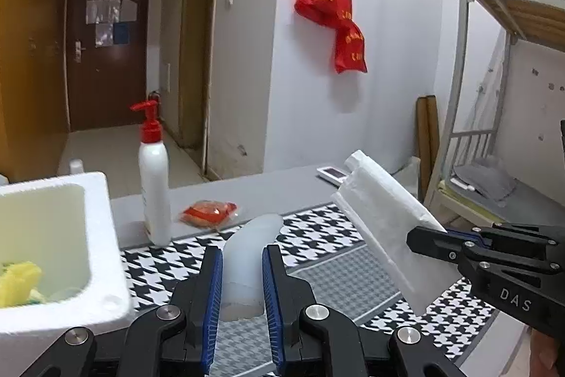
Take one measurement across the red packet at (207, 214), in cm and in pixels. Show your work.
Actual size: about 8.6 cm
Edges: (180, 214), (234, 214)
Size in the image = 234 - 180 = 54 px
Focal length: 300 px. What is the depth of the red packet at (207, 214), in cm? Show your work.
Depth = focal length * actual size / size in the image = 300 * 8.6 / 54 = 47.8 cm
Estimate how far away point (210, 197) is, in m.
0.557
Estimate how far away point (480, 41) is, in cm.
156.2
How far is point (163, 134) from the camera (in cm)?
337.7
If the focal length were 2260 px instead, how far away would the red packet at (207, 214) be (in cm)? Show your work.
Depth = focal length * actual size / size in the image = 2260 * 8.6 / 54 = 359.9 cm
